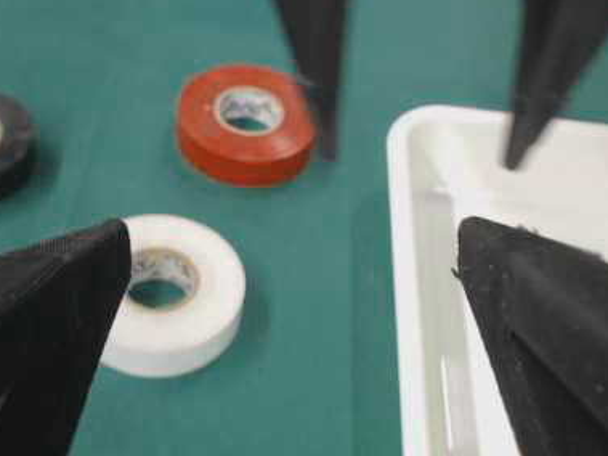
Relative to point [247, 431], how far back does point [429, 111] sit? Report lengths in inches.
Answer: 3.3 inches
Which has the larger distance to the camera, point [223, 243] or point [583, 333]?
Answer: point [223, 243]
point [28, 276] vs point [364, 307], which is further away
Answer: point [364, 307]
